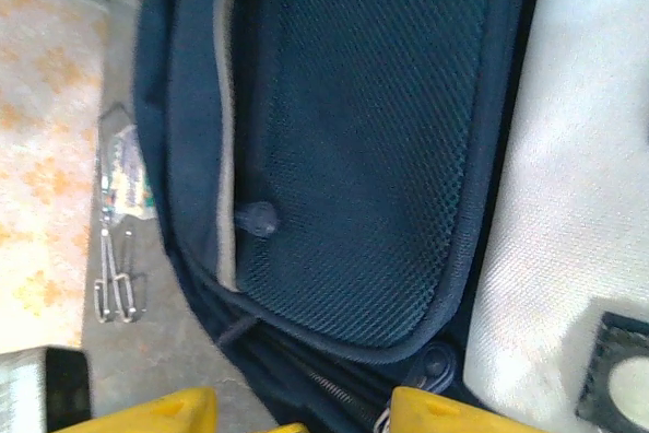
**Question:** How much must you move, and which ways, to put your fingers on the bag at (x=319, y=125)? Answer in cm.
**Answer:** To get to the bag at (x=319, y=125): 0.5 cm right, 4.6 cm up and 8.0 cm forward.

